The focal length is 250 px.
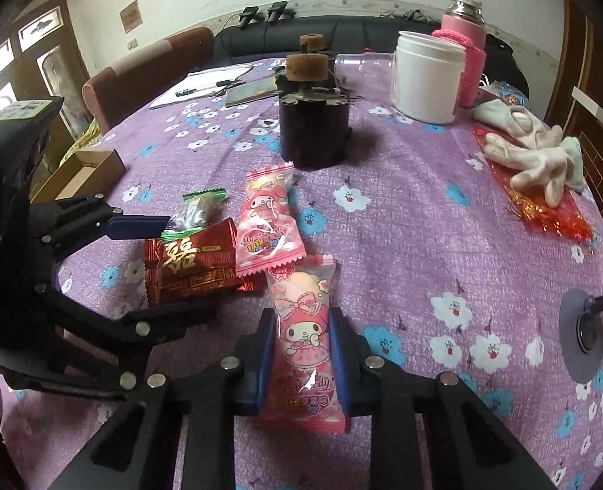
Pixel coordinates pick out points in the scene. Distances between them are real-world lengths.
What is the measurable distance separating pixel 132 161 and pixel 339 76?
302 mm

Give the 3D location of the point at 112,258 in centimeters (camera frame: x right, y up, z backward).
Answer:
(-16.9, -1.1, -17.2)

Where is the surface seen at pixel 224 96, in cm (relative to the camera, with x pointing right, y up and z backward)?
(-13.4, 26.0, -35.8)

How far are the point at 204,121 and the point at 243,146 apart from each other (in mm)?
131

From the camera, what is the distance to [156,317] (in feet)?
0.33

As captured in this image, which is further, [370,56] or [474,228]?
[370,56]

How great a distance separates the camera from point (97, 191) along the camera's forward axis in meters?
0.22

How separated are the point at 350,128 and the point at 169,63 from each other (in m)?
1.57

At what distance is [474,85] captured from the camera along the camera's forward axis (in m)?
0.23

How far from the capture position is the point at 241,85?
35.6 cm

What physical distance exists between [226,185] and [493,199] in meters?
0.23

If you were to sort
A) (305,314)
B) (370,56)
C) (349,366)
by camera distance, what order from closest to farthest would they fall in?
1. (349,366)
2. (305,314)
3. (370,56)

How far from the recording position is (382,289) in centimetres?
13.5

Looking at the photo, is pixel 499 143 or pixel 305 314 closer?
pixel 305 314

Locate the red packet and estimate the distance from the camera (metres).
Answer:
(192, 265), 0.134 metres

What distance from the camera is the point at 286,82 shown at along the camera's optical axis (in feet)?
0.78

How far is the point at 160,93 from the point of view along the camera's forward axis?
43.40 inches

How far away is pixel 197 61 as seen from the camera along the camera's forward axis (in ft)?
3.98

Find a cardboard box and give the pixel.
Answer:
[83,169]
